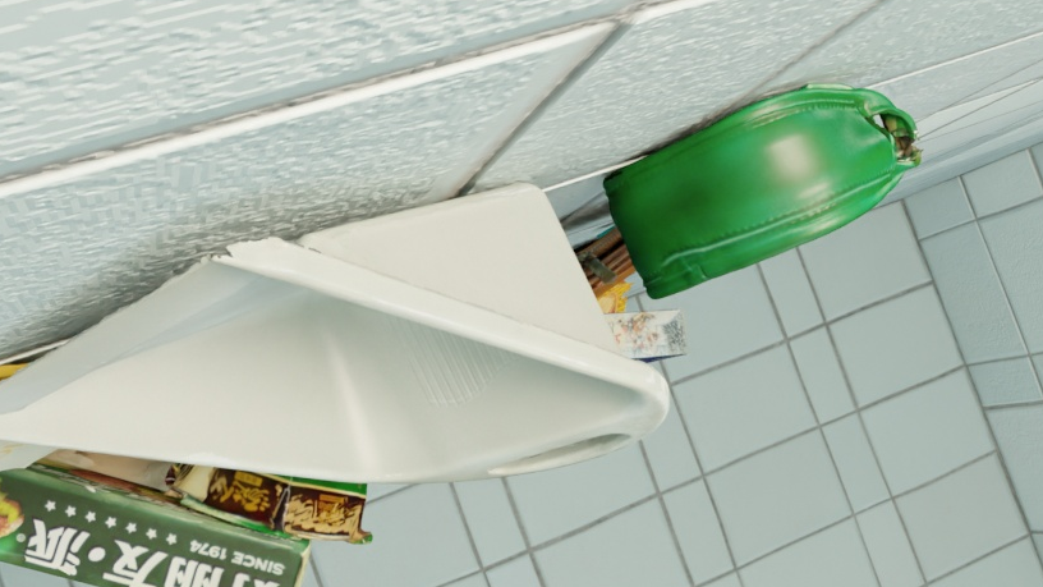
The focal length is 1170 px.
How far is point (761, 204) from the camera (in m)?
0.539
